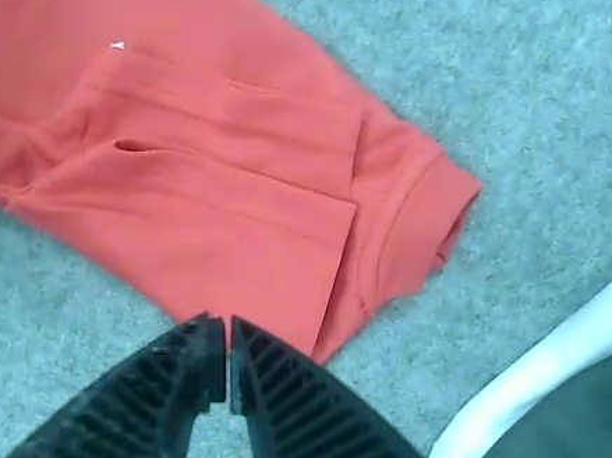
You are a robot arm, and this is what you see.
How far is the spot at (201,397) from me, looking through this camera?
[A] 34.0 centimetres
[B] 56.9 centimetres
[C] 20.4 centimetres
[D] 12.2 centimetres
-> D
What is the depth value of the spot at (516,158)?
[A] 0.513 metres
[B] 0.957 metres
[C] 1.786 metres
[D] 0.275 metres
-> D
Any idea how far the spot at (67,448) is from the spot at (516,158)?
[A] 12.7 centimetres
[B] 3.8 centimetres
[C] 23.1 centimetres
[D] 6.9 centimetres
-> C
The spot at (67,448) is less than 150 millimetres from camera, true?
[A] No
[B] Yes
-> B
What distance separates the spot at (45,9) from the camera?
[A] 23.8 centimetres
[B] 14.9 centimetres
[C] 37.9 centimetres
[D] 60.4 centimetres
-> A
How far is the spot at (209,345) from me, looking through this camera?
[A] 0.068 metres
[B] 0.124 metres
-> B
